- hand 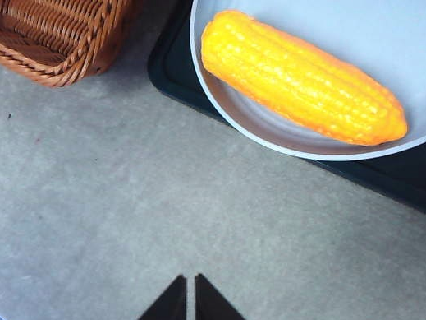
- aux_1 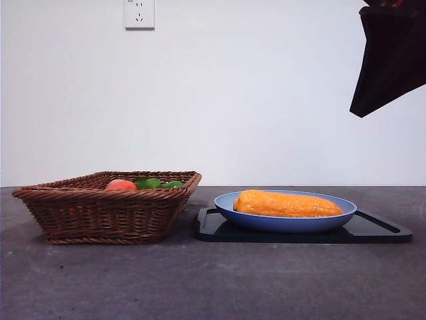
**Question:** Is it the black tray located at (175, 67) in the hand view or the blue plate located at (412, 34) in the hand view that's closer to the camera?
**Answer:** the blue plate

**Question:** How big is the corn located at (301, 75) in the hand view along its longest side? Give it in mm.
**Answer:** 134 mm

